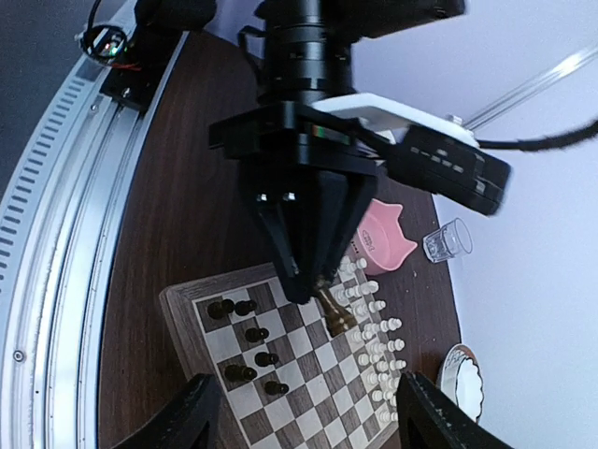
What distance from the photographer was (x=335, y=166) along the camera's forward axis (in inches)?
5.91

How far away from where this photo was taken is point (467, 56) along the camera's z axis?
60.4cm

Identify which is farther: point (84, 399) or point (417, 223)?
point (417, 223)

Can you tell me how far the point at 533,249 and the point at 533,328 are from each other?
0.589ft

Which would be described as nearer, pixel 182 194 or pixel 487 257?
pixel 182 194

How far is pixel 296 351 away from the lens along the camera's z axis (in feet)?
1.089

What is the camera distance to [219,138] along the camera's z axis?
0.516ft

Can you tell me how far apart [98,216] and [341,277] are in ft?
1.014

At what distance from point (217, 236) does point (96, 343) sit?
0.180 metres

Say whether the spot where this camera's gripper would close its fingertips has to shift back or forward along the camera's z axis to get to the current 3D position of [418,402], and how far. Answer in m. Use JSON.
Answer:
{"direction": "back", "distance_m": 0.018}

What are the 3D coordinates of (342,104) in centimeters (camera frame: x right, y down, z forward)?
(1.8, -5.3, 13.7)

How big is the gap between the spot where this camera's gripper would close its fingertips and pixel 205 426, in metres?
0.035

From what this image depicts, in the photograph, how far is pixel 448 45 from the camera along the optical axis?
581mm

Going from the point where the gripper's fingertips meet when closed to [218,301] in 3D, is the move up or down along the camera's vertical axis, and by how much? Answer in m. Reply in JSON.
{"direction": "down", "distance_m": 0.024}

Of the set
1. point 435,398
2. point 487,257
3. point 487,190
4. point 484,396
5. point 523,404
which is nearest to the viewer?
point 435,398

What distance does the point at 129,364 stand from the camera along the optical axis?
0.238m

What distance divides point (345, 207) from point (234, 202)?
0.242 meters

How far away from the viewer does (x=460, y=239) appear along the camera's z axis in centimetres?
62.4

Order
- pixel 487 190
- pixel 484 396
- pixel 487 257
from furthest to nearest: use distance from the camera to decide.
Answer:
pixel 487 257 > pixel 484 396 > pixel 487 190

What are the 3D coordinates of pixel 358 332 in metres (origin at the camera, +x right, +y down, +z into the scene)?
(0.071, 0.143, 0.390)

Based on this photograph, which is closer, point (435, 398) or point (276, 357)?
point (435, 398)

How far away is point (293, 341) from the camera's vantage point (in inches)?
13.18

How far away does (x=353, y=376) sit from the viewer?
36.8cm

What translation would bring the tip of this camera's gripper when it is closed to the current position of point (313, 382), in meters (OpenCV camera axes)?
(0.009, 0.126, 0.236)

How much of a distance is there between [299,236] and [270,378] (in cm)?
19.3

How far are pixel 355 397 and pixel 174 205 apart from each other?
31.9 cm

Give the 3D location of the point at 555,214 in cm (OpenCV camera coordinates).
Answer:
(57.3, -1.6, 56.4)
